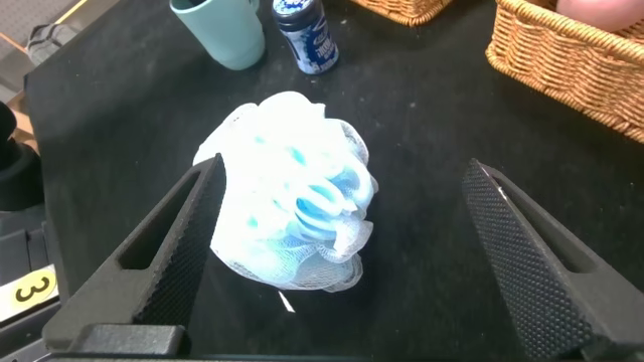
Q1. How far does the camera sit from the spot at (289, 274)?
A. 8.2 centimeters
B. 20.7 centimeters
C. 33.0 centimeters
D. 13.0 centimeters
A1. B

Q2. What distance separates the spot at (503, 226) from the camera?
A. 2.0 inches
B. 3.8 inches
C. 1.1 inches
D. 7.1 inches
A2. B

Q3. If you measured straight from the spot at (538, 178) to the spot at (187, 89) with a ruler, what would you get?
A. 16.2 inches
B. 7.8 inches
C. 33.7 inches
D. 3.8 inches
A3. A

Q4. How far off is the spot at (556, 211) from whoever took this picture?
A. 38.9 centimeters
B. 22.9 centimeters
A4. B

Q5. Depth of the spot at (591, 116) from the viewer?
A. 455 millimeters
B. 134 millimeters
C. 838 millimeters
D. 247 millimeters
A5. D

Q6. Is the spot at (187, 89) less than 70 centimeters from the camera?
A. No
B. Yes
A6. B

